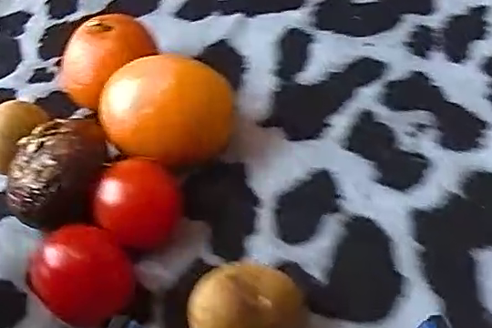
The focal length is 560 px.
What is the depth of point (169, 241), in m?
0.17
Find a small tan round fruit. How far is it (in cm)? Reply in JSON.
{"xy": [247, 312], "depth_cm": 13.3}
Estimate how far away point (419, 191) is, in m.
0.17
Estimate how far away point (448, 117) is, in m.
0.19
